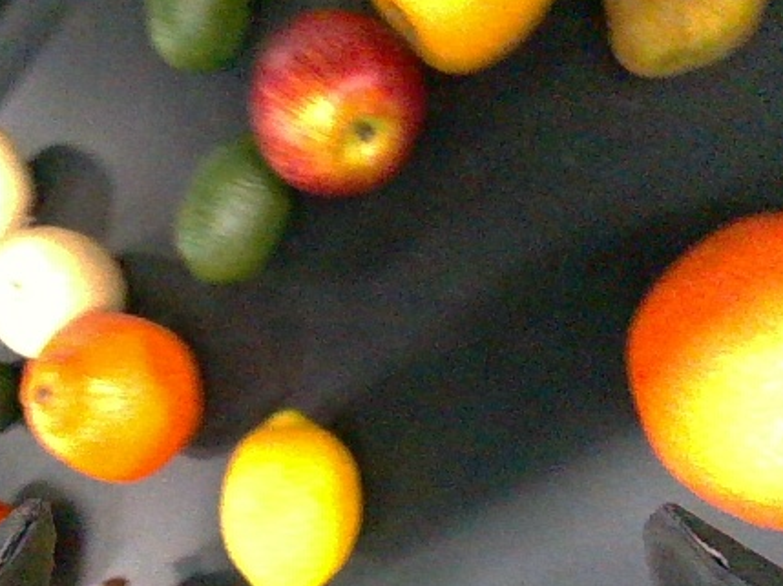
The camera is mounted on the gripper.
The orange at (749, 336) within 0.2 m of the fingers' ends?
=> yes
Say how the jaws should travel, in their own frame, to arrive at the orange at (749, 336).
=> right: 0.121 m; down: 0.023 m; forward: 0.103 m
